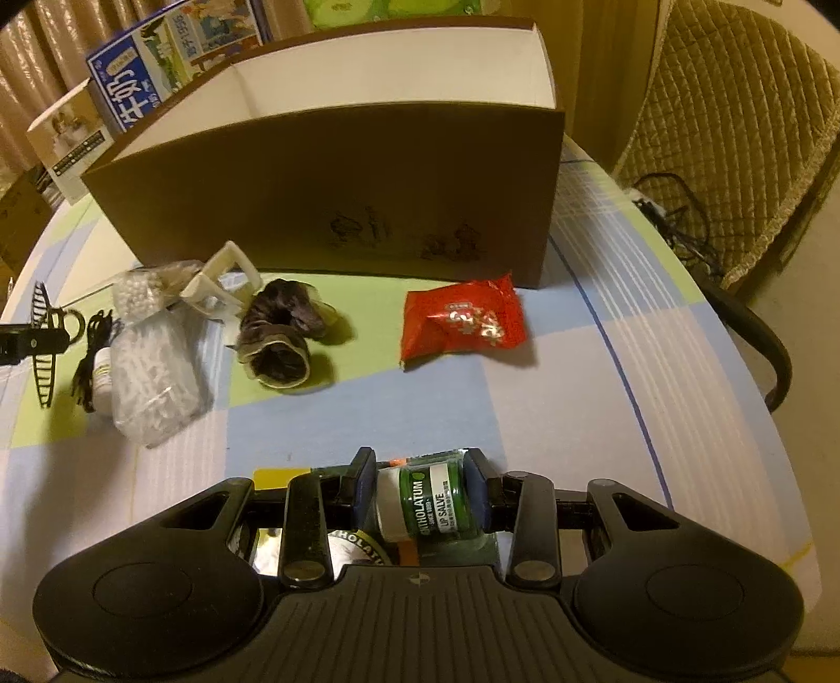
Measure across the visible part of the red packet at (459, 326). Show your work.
Physical size: about 3.6 cm
Edge pixels: (451, 284), (464, 352)
Size in the image = sqrt((464 - 451)^2 + (352 - 284)^2) = 69 px
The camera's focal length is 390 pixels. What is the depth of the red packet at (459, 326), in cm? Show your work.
Distance = focal length * physical size / size in the image = 390 * 3.6 / 69 = 20.3 cm
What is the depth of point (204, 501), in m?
0.08
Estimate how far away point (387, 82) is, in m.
0.33
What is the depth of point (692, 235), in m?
0.59
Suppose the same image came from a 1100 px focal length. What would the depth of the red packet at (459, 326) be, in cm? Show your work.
Distance = focal length * physical size / size in the image = 1100 * 3.6 / 69 = 57.4 cm
